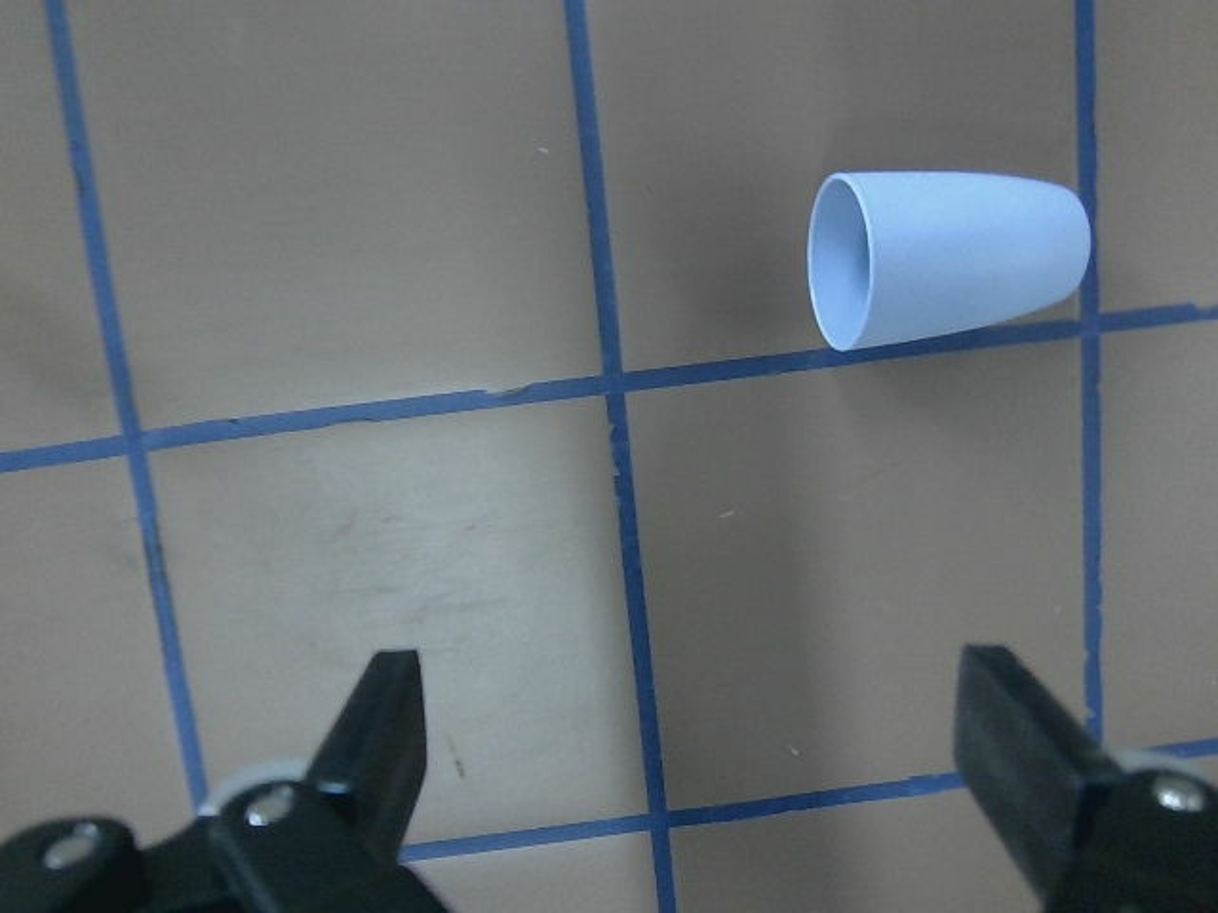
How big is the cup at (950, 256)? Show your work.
Physical size: about 12.2 cm
Edge pixels: (807, 263), (1089, 251)
Size in pixels = sqrt((1089 - 807)^2 + (263 - 251)^2) = 282 px
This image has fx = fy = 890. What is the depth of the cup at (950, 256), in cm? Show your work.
Depth = focal length * physical size / size in pixels = 890 * 12.2 / 282 = 38.5 cm
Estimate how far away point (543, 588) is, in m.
0.46
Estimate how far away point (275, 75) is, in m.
0.41
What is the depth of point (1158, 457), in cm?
45.5
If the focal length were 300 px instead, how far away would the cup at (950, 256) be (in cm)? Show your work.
Depth = focal length * physical size / size in pixels = 300 * 12.2 / 282 = 13.0 cm
